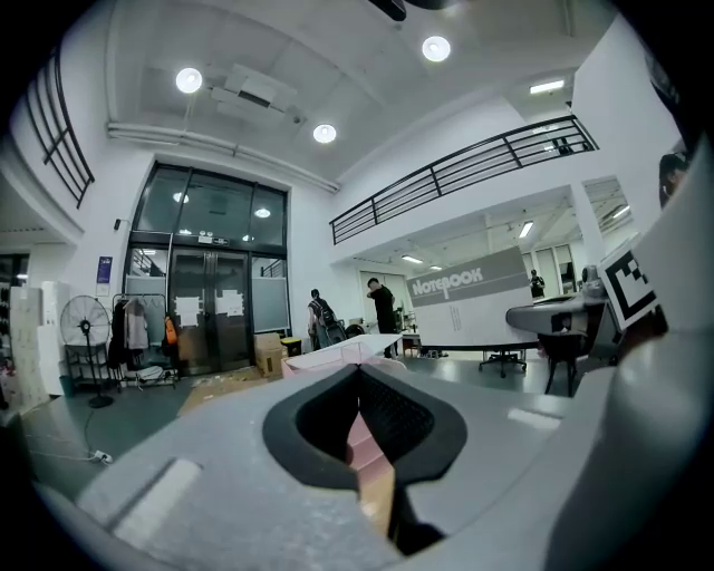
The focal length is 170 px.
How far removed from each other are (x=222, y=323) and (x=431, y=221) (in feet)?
14.325

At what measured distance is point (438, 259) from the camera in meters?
5.683

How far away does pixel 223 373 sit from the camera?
251.3 cm

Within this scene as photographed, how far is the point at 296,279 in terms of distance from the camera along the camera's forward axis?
12.371 ft

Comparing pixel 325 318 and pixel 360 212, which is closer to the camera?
pixel 325 318

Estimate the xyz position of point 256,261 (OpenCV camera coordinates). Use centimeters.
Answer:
(-220.6, -47.4, 342.1)

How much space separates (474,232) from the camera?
3300 millimetres

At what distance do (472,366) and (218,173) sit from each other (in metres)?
6.270

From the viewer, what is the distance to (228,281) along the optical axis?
9.637 ft

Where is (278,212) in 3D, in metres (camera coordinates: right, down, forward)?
(-1.980, -1.823, 3.943)

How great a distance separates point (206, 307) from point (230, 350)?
0.969 m

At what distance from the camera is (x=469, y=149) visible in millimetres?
2258

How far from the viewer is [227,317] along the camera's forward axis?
2.827 m

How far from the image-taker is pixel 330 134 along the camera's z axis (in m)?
2.984

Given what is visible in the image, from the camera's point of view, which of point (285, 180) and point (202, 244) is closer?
point (202, 244)

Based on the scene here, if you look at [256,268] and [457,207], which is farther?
[256,268]

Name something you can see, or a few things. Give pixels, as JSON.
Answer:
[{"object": "organizer", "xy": [333, 355]}]

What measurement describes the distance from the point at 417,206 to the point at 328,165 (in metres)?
2.955
